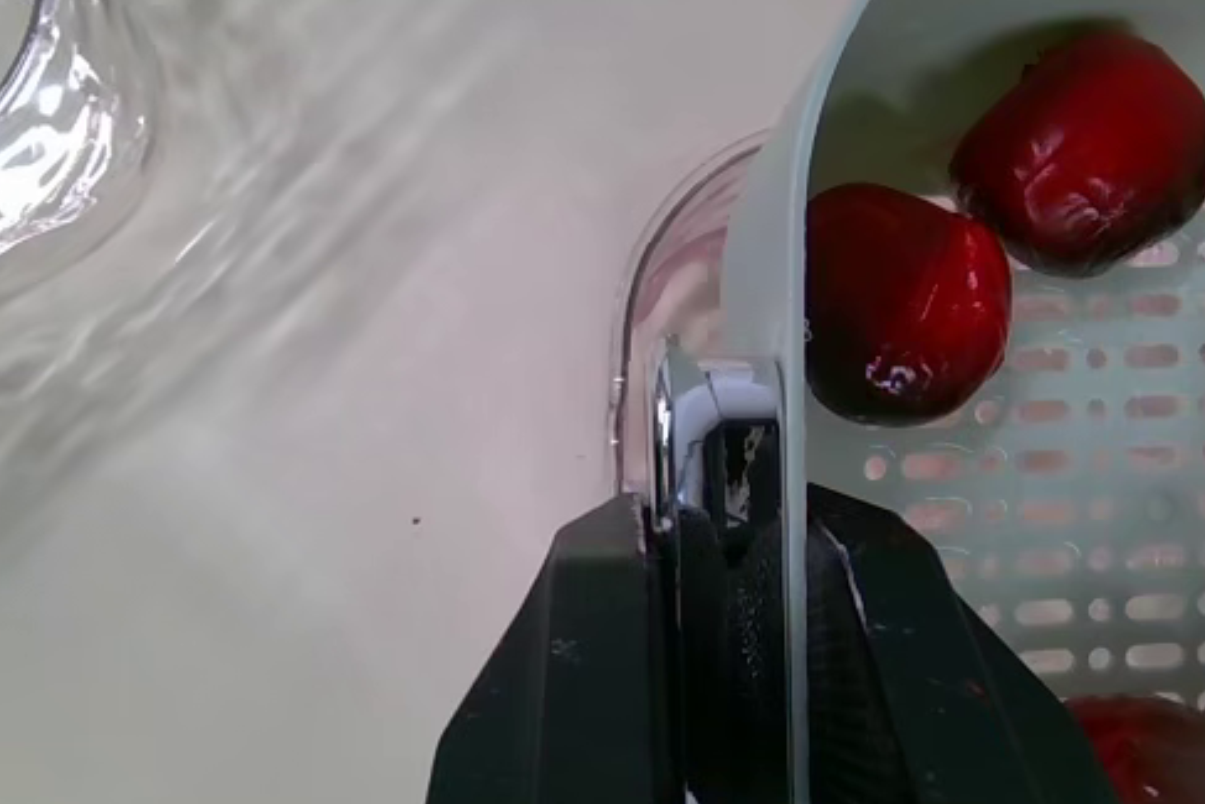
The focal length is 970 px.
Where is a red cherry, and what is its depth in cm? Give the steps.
Location: (1092, 157)
Edges: (1018, 87), (1168, 231)
Span in the image = sqrt((1168 - 1018)^2 + (231 - 87)^2) = 208 px
Real span: about 2.6 cm
Depth = focal length * real span / span in the image = 970 * 2.6 / 208 = 12.1 cm
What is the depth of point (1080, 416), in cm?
13.6
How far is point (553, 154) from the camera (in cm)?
22.8
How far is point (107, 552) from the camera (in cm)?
21.5
